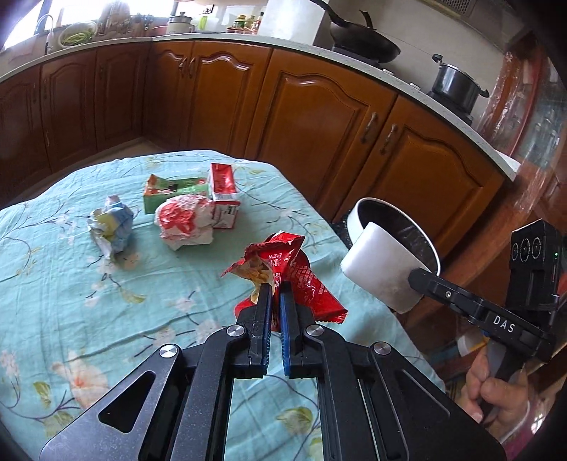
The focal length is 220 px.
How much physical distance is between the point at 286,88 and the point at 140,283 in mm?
745

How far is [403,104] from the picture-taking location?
0.484 metres

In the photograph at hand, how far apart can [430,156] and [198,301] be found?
71.4cm

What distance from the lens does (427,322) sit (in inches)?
25.64

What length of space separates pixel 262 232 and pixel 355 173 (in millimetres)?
533

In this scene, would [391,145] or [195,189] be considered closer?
[195,189]

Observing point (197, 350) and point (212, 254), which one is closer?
point (197, 350)

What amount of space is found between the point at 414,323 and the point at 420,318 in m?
0.034

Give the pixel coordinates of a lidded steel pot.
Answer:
(456,84)

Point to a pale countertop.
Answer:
[247, 37]

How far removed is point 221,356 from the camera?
6.4 cm

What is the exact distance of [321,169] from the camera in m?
0.752

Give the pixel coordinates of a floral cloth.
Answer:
(70,284)

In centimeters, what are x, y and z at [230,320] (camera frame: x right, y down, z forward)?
(-4.1, 8.3, 19.7)

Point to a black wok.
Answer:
(364, 44)

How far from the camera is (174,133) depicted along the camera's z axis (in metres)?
1.061

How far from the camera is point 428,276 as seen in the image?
14.4cm

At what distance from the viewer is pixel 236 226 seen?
0.288 metres

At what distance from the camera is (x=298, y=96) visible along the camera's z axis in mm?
646

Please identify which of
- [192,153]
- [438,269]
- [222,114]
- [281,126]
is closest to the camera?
[438,269]

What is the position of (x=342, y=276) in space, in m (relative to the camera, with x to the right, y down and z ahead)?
(0.092, 0.056, 0.275)
